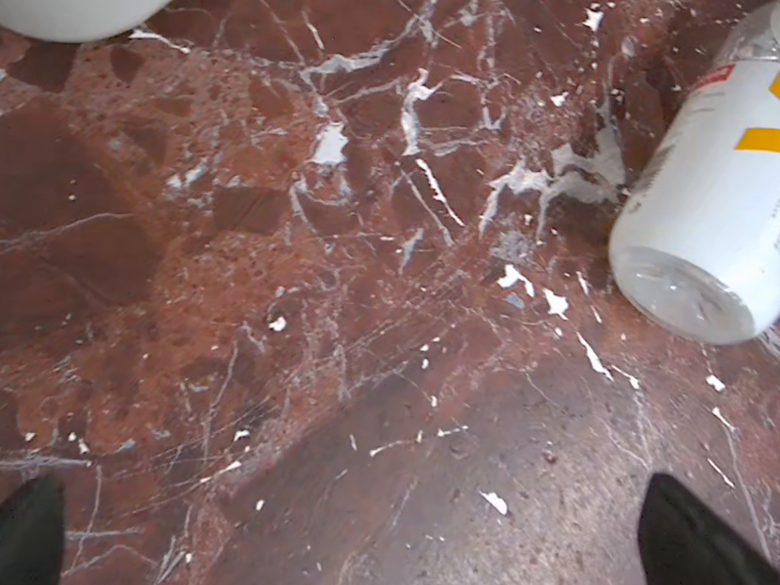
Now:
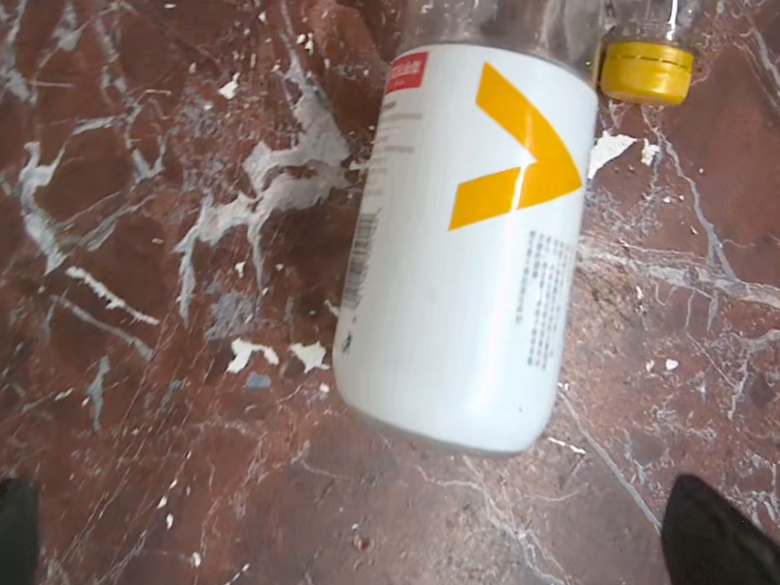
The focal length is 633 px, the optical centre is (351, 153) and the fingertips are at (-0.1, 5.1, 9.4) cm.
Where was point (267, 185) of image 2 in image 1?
[563, 174]
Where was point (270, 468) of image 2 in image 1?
[504, 366]
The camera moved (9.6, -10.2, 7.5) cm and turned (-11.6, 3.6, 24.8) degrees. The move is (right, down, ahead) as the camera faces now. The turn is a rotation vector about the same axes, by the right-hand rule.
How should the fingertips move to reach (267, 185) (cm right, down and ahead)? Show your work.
Match in image 1: (563, 174)
Lens distortion: small
With the camera's turn undone = (563, 174) rotated by (11.6, -3.6, -24.8) degrees = (488, -34)
Parallax in x = 488 - 267 = 221 px
Pixels from centre = 488 - 351 = 137 px
Depth = (focal length * move right - pixels from centre * move ahead) / parallax = (633 * 9.6 - 137 * 7.5) / 221 = (6076.8 - 1027.5) / 221 = 5049.3 / 221 = 22.8 cm
Right of the camera = (x - centre x) * depth / focal length = (267 - 351) * 22.8 / 633 = -3.0 cm
Down from the camera = (y - centre y) * depth / focal length = (185 - 153) * 22.8 / 633 = 1.2 cm
From the fingertips = (right, down, depth) - fingertips = (-3.0, 1.2, 22.8) - (-0.1, 5.1, 9.4) = (-2.9, -3.9, 13.4) cm
Between the fingers? no
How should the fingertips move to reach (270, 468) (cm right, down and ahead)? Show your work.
Match in image 1: (504, 366)
Lens distortion: small
With the camera's turn undone = (504, 366) rotated by (11.6, -3.6, -24.8) degrees = (504, 162)
Parallax in y = 162 - 468 = -306 px
Pixels from centre = 162 - 153 = 9 px
Depth = (focal length * move down - pixels from centre * move ahead) / parallax = (633 * (-10.2) - 9 * 7.5) / (-306) = (-6456.6 - 67.5) / (-306) = -6524.1 / (-306) = 21.3 cm
Right of the camera: about -2.7 cm
Down from the camera: about 9.9 cm
From the fingertips = (right, down, depth) - fingertips = (-2.7, 9.9, 21.3) - (-0.1, 5.1, 9.4) = (-2.6, 4.8, 11.9) cm
Between the fingers? no
